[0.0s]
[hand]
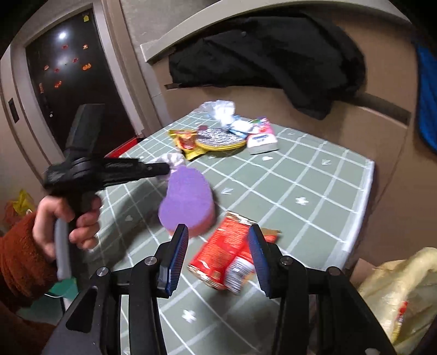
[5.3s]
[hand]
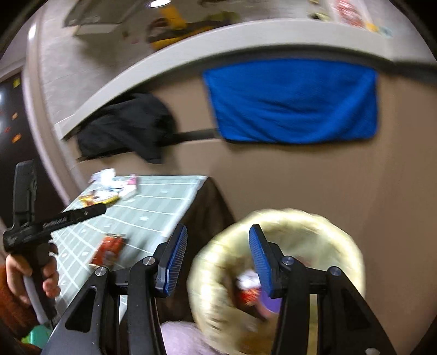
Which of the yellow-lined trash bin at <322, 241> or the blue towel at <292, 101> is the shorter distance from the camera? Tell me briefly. Closer: the yellow-lined trash bin
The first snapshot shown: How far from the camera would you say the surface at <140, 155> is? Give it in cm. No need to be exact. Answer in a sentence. That's 43 cm.
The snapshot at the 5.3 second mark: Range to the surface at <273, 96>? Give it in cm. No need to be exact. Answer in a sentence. The surface at <273, 96> sits about 27 cm away.
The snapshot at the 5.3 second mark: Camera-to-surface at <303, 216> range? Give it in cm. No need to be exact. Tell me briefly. Estimated at 25 cm.
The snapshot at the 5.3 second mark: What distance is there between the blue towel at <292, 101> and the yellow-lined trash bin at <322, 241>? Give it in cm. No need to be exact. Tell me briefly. roughly 25 cm
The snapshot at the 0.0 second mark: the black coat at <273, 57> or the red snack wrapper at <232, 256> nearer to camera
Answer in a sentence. I'd say the red snack wrapper.
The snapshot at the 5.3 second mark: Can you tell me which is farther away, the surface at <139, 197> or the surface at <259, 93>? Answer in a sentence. The surface at <139, 197> is the more distant one.
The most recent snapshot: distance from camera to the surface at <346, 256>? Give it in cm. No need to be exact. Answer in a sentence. The surface at <346, 256> sits about 17 cm away.
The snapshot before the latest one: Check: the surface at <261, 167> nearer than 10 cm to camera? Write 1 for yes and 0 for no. 0
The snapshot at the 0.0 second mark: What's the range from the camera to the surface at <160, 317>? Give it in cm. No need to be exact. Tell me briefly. Depth: 14 cm.
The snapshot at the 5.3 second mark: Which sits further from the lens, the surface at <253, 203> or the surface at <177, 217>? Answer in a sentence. The surface at <253, 203>, it's more distant.
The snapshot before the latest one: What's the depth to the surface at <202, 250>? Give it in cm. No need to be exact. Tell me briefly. Maybe 18 cm.
